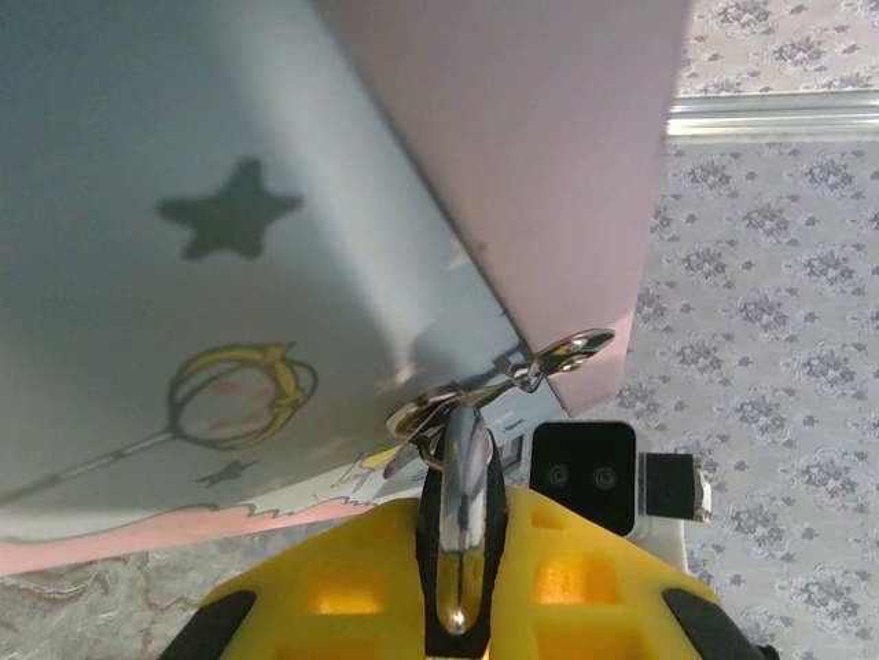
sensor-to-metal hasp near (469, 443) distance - 7 cm
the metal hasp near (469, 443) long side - 3 cm
